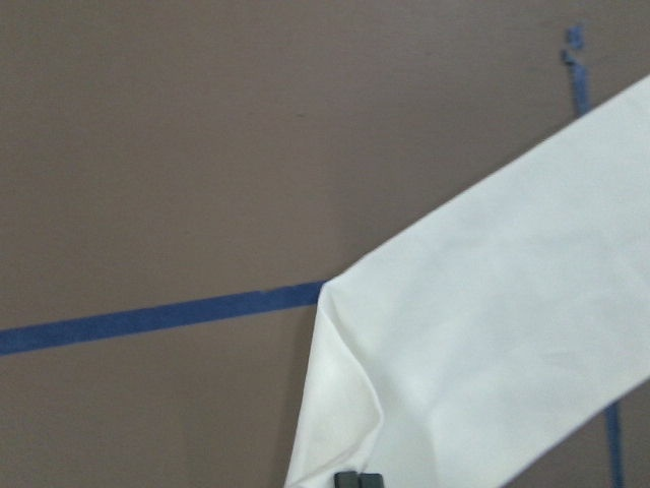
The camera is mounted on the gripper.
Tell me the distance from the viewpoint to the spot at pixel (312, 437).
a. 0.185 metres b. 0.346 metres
a. 0.185 metres

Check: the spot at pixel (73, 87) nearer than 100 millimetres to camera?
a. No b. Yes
a. No

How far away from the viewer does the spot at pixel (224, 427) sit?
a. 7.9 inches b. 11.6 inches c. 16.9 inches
a. 7.9 inches

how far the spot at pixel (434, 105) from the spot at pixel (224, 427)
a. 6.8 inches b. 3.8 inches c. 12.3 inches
a. 6.8 inches

